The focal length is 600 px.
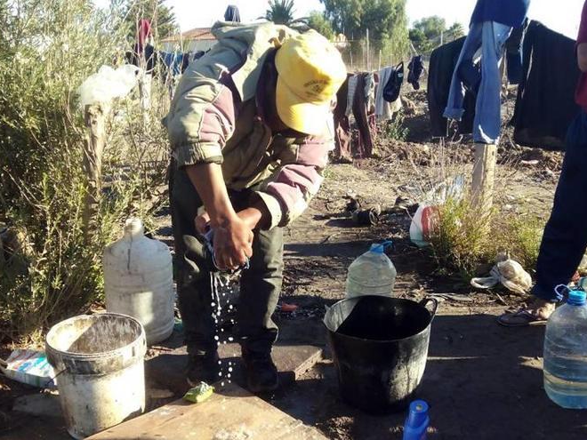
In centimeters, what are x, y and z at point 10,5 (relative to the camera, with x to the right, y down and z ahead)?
(-172, -130, 357)

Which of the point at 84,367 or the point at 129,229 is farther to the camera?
the point at 129,229

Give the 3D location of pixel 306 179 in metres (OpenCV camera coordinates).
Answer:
(0.05, -0.18, 2.57)

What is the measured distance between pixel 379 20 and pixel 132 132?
1997 inches

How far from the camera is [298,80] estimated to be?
2.23 metres

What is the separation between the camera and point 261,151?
101 inches

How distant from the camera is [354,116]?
10.1 m

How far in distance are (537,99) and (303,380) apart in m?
3.77

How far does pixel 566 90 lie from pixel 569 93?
0.05 metres

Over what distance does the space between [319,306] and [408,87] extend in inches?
624

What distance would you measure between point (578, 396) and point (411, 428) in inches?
39.0

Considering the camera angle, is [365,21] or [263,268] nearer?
[263,268]

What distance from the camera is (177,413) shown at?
8.58 ft

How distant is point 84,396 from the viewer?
2512 millimetres

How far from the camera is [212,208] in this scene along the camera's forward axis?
221 centimetres

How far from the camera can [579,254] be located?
3.66 meters

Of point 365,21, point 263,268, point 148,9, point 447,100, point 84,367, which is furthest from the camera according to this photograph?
point 365,21

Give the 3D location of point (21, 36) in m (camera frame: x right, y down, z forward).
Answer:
(-1.66, -1.13, 3.61)

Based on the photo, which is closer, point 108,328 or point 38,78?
point 108,328

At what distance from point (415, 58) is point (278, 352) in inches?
314

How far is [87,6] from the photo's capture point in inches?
150

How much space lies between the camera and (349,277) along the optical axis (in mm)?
4116

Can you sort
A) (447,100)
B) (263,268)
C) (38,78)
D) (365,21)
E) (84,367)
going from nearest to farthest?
(84,367) → (263,268) → (38,78) → (447,100) → (365,21)
